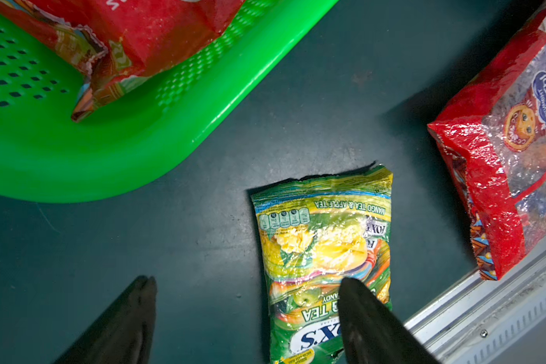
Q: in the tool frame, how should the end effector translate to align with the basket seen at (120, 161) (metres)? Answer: 0.05 metres to the left, 0.03 metres up
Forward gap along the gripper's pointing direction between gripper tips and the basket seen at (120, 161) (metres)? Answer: 0.03 metres
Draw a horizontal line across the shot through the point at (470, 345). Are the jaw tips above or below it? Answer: above
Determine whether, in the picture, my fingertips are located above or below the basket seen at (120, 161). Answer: below
